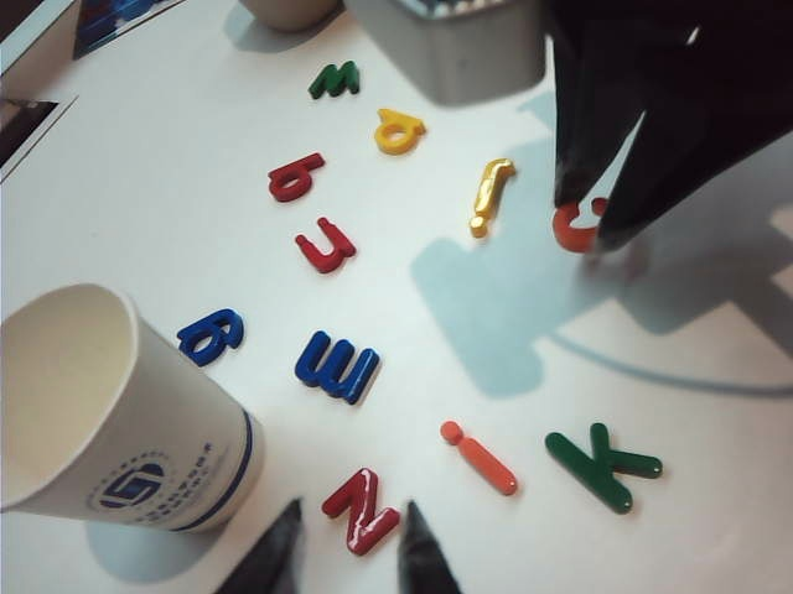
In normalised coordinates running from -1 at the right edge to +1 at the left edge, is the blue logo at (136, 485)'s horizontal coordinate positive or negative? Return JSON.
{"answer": "positive"}

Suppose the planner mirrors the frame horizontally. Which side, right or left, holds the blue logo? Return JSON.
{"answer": "right"}

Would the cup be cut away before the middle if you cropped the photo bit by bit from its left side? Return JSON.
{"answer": "yes"}

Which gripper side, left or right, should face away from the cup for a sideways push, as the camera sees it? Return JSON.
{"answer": "right"}

